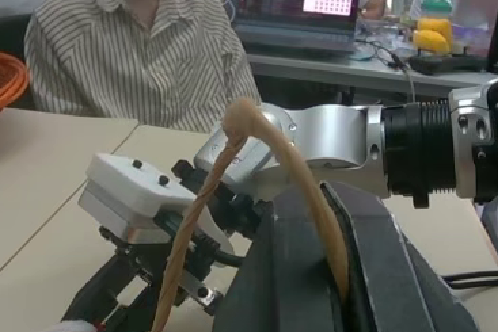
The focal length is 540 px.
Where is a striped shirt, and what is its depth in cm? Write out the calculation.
Location: (174, 75)
Endpoints: (29, 29), (246, 58)
Size in pixels = √((246 − 29)² + (58 − 29)²) = 219 px
Physical size ≈ 39.1 cm
Distance = focal length × physical size ÷ size in pixels = 540 × 39.1 ÷ 219 = 96.4 cm
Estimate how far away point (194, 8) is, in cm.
98.2
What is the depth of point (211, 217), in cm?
30.9
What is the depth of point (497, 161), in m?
0.297
